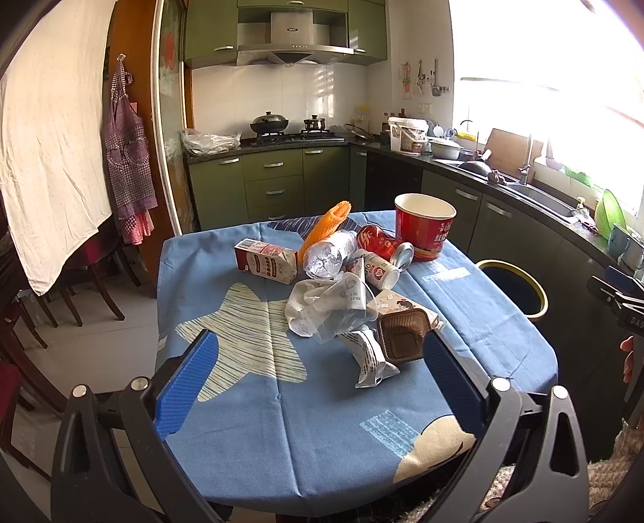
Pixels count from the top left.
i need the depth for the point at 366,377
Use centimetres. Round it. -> 25 centimetres
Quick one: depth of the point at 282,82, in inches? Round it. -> 72 inches
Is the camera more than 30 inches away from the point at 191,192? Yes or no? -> yes
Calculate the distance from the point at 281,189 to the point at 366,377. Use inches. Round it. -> 71 inches
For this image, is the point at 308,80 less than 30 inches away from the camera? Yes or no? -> no
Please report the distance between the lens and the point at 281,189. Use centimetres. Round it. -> 188 centimetres
